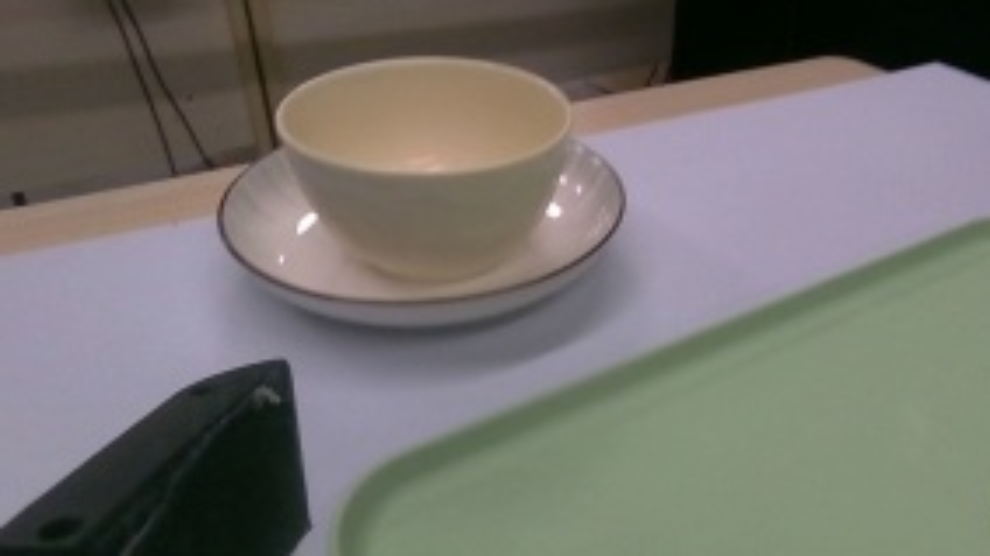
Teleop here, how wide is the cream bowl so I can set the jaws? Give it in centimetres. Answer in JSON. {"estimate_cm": 10.3}
